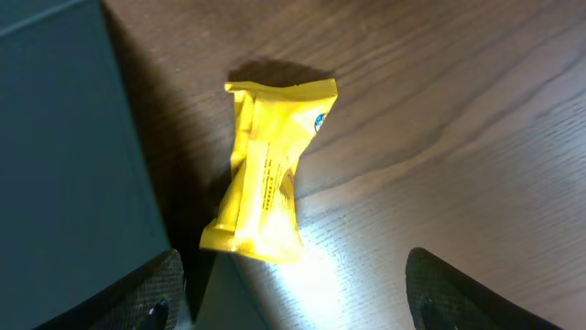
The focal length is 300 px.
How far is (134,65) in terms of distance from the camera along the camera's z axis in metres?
0.18

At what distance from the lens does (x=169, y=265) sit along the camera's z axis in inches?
3.43

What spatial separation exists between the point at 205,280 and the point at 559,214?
0.865 feet

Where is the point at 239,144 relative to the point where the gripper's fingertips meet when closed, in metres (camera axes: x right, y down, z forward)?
(-0.030, -0.046, 0.084)

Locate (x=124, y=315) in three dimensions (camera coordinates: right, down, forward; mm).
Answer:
(-37, 34, 65)

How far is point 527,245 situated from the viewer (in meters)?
0.23

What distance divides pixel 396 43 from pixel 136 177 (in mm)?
168

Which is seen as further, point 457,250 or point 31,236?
point 457,250

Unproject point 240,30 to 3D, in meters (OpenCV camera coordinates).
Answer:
(-0.029, -0.078, 0.174)

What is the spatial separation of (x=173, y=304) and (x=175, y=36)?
14.8 cm

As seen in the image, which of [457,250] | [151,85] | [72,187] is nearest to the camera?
[72,187]

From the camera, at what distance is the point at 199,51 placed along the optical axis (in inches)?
6.96

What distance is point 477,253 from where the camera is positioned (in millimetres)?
233

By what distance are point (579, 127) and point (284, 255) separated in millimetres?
221

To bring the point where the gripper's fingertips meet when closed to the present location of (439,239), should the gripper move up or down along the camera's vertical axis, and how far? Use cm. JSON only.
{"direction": "down", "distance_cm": 2.3}

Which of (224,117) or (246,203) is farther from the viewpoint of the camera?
(224,117)

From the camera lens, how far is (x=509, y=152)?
207mm

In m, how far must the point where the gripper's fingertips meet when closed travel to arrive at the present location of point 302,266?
0.14

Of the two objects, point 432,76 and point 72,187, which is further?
point 432,76

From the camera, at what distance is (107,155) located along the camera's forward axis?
6.09 inches

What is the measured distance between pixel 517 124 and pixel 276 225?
17.8 cm

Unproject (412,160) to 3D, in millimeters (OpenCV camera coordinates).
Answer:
(85, -2, 205)

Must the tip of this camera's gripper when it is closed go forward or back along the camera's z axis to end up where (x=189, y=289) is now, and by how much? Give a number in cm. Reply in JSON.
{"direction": "forward", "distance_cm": 7.5}

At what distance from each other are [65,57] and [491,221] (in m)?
0.30

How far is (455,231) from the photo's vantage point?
0.739 ft

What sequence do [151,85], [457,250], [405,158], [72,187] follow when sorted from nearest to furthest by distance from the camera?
[72,187] → [151,85] → [405,158] → [457,250]

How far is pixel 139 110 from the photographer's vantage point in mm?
185
